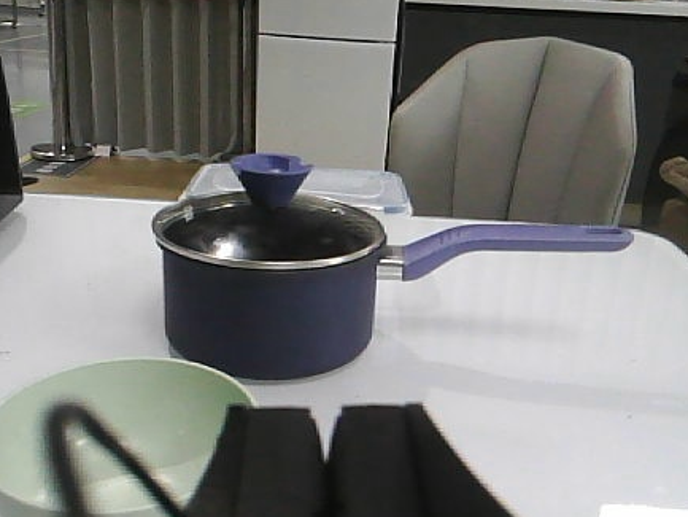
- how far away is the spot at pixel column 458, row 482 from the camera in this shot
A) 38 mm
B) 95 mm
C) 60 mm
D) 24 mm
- B
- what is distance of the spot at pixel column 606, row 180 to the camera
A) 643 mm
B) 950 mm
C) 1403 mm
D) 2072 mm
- C
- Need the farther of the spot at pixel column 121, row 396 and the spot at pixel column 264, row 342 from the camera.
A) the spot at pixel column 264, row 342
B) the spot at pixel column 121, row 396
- A
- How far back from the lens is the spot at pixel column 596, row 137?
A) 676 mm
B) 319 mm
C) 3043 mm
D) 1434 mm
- D
